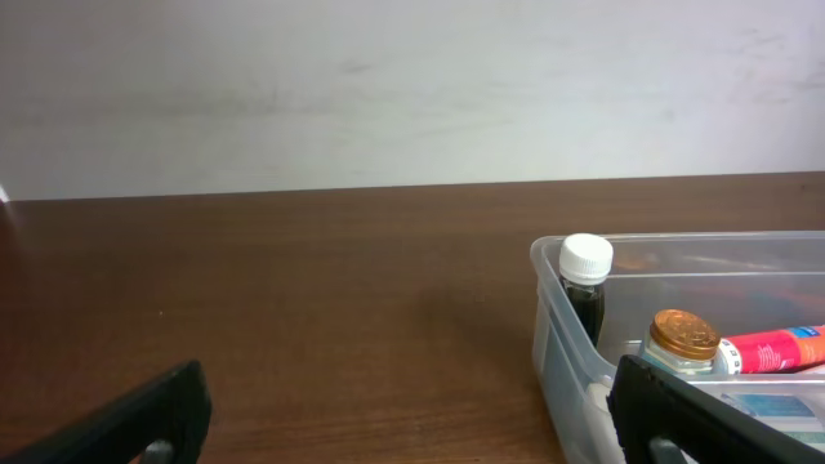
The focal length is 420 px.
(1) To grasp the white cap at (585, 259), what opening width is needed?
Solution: About 0.029 m.
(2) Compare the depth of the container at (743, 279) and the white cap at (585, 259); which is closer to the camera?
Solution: The white cap.
